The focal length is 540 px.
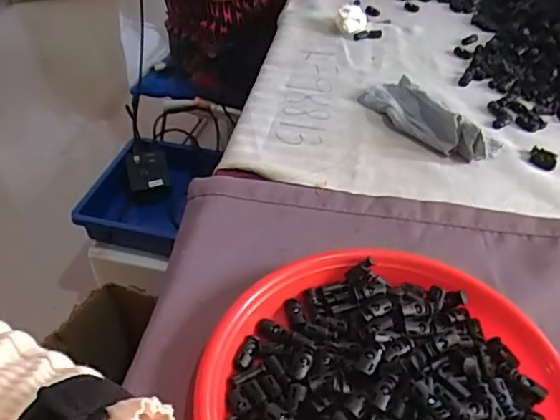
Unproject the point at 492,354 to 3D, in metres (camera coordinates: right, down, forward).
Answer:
(0.162, 0.110, 0.409)

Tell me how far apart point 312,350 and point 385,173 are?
25.3 cm

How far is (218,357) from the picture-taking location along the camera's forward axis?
397 millimetres

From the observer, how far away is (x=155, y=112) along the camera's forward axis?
114.1 cm

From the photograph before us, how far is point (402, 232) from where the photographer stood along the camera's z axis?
515 millimetres

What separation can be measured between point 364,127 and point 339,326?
30.5 centimetres

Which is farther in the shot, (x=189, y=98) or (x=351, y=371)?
(x=189, y=98)

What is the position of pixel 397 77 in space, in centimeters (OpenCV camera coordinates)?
(15.9, -17.9, 72.2)

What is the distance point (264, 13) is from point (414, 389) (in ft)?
2.819

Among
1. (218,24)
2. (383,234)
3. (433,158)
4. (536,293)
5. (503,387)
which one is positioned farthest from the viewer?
(218,24)

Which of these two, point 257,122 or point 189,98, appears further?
point 189,98

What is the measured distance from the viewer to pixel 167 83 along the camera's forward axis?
46.31 inches

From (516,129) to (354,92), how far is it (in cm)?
20.6

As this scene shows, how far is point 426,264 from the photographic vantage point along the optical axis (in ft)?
1.457

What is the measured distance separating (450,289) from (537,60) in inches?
17.81

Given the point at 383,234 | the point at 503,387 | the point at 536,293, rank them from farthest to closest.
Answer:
1. the point at 383,234
2. the point at 536,293
3. the point at 503,387

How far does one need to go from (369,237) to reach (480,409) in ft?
0.640

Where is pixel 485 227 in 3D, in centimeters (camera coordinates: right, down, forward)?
(19.8, 1.7, 51.7)

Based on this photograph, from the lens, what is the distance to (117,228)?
901mm

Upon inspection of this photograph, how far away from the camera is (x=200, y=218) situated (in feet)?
1.723

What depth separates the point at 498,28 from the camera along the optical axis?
2.718ft

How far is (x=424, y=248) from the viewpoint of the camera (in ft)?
1.650

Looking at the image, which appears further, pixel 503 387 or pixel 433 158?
pixel 433 158
